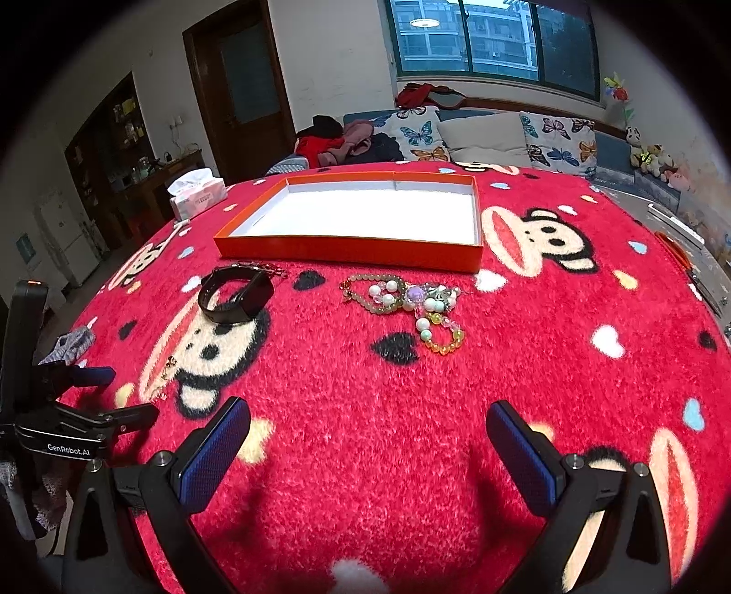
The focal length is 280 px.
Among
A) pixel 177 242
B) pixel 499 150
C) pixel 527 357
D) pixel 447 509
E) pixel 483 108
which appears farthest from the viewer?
pixel 483 108

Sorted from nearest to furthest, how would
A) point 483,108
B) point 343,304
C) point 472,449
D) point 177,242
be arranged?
1. point 472,449
2. point 343,304
3. point 177,242
4. point 483,108

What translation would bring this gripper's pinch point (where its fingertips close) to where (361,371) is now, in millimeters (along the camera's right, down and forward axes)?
(-4, -1, 47)

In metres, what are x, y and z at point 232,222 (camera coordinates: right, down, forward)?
(-0.174, -0.122, 0.322)

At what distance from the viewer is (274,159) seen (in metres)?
2.187

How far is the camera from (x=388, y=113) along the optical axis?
151.6 cm

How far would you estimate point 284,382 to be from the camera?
0.176m

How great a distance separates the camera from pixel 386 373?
0.564 feet

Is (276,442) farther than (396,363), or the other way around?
(396,363)

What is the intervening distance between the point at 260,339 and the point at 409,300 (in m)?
0.119

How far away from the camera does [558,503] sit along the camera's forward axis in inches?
1.85

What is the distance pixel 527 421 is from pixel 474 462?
0.040 meters

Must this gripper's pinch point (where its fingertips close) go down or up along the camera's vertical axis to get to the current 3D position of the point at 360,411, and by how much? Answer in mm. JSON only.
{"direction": "down", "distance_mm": 19}

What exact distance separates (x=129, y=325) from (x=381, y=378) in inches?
12.39

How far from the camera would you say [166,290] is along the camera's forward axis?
29.3cm

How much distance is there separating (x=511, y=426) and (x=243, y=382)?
0.551 ft

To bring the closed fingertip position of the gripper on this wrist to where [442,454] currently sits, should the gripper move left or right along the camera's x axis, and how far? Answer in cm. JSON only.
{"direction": "right", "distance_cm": 3.9}

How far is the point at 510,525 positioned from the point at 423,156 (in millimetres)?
1756

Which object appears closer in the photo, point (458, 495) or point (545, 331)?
point (458, 495)

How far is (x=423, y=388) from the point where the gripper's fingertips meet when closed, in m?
0.046

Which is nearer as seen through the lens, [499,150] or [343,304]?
[343,304]

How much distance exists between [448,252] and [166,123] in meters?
3.129

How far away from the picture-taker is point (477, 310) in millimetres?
203

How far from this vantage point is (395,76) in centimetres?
167.3

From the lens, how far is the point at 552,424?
0.414 ft

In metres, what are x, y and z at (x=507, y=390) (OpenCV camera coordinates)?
(0.085, 0.045, 0.148)

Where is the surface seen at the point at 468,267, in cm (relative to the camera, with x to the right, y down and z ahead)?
(9.0, -4.3, 23.2)
